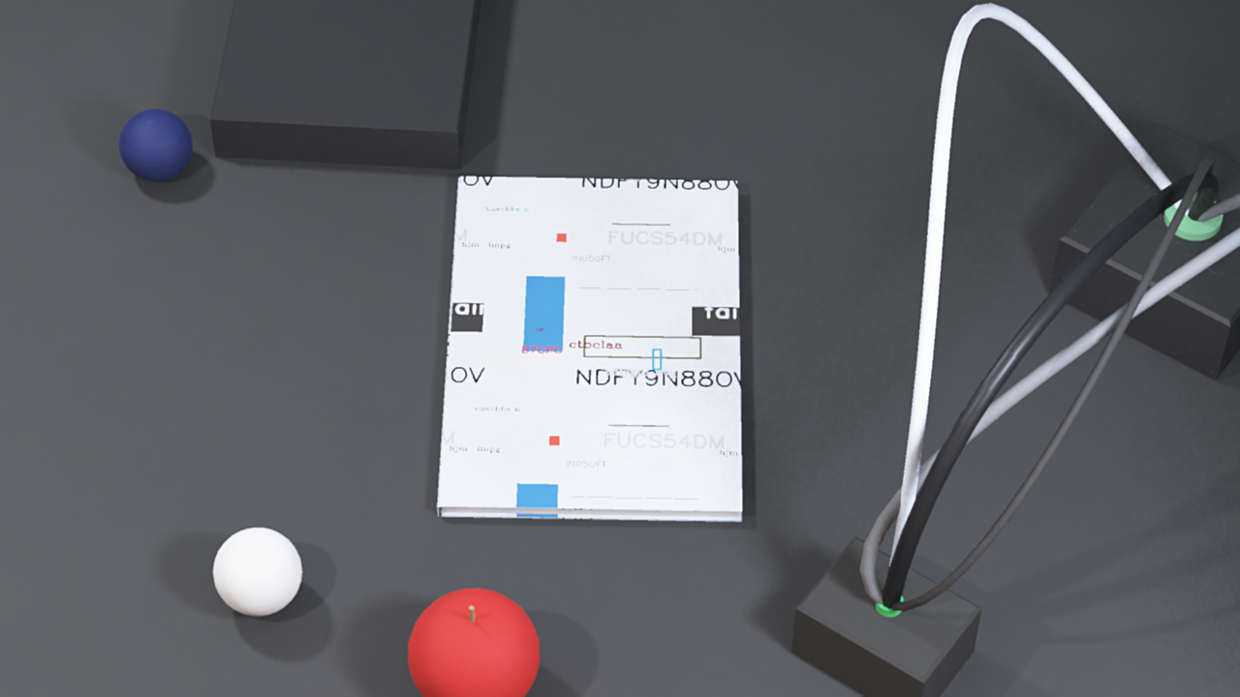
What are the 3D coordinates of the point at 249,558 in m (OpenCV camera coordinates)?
(-0.178, 0.101, 1.433)

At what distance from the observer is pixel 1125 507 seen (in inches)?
59.38

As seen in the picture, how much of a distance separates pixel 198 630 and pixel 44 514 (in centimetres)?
10.8

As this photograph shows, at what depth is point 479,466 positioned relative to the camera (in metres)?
1.510

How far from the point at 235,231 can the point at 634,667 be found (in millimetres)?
352

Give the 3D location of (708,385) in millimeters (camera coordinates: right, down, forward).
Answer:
(46, 19, 1544)

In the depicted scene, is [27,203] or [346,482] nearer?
[346,482]

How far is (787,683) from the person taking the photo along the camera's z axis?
144.0 cm

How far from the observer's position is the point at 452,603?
1.401 metres

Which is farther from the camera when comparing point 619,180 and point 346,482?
point 619,180

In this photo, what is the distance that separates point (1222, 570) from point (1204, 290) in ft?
0.490

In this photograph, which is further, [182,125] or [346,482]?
[182,125]

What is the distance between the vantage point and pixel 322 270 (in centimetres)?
160.3

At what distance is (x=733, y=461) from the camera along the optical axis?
1.513 metres

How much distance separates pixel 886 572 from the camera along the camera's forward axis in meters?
1.431

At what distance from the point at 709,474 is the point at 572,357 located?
0.338ft

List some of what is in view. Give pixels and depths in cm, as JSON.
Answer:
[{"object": "ball", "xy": [257, 571], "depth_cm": 143.1}]

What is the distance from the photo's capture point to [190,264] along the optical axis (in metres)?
1.604
